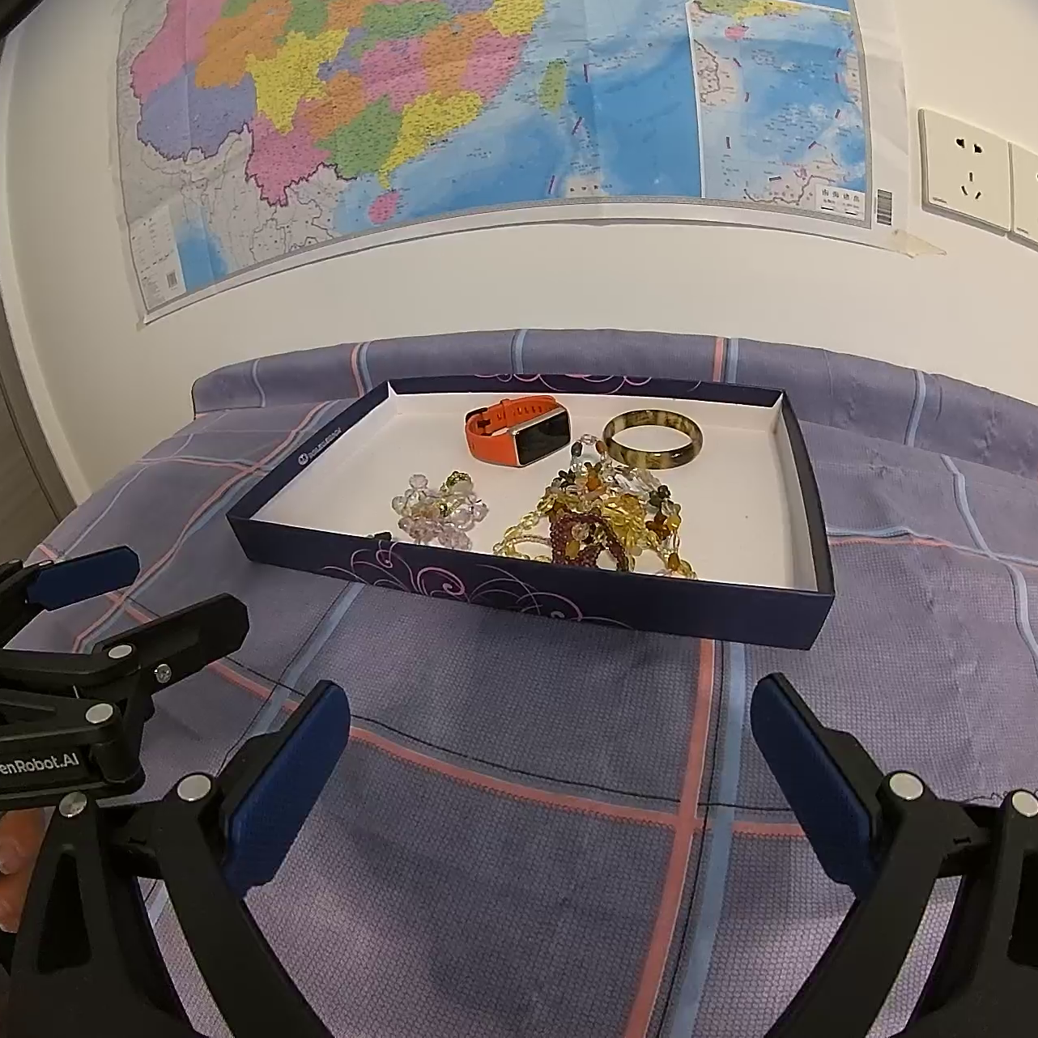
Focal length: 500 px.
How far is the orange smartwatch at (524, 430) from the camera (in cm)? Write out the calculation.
Actual size: about 6.3 cm
Edges: (466, 442), (569, 422)
Apparent size = sqrt((569 - 466)^2 + (442 - 422)^2) = 105 px
Depth = focal length * actual size / apparent size = 500 * 6.3 / 105 = 30.0 cm
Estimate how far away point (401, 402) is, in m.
0.370
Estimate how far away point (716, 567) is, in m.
0.213
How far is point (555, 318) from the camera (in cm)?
38.5
